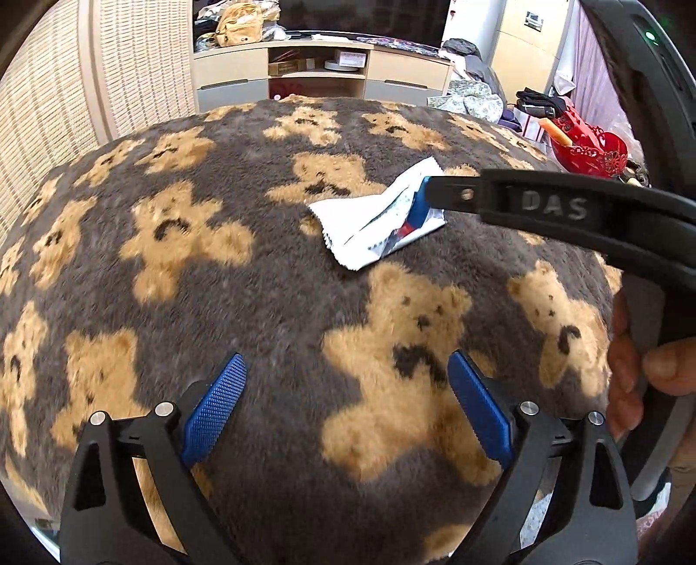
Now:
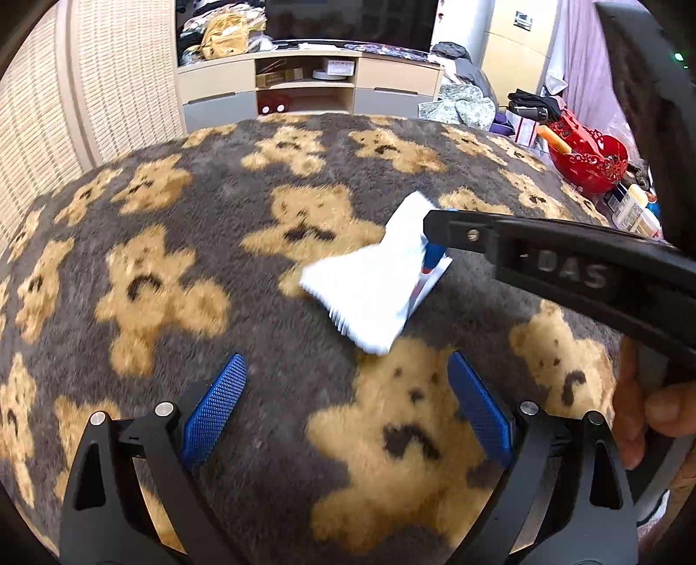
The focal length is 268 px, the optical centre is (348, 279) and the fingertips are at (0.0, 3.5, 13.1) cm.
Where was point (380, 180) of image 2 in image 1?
[390, 153]
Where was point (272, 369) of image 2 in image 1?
[293, 291]
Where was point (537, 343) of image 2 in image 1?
[532, 294]
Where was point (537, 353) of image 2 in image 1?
[532, 302]
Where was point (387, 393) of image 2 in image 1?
[396, 316]
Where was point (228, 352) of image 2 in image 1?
[251, 280]
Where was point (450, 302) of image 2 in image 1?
[451, 251]
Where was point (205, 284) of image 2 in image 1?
[232, 226]
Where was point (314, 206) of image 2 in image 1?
[332, 169]
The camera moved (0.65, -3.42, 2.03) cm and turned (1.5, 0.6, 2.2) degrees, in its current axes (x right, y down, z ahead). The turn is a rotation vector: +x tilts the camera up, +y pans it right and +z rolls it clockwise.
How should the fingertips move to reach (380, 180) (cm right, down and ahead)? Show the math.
In image 1: (390, 153)
Lens distortion: too large to triangulate
Estimated depth ≈ 25.1 cm
Right of the camera ≈ 3.1 cm
Down from the camera ≈ -9.8 cm
From the fingertips = (right, down, depth) - fingertips = (3.1, -9.8, 25.1) - (0.0, 3.5, 13.1) = (3.1, -13.3, 12.0) cm
Between the fingers? no
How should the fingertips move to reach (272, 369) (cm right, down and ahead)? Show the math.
In image 1: (293, 291)
Lens distortion: too large to triangulate
Estimated depth ≈ 13.0 cm
Right of the camera ≈ -4.0 cm
Down from the camera ≈ 4.7 cm
From the fingertips = (right, down, depth) - fingertips = (-4.0, 4.7, 13.0) - (0.0, 3.5, 13.1) = (-4.0, 1.2, -0.1) cm
Between the fingers? maybe
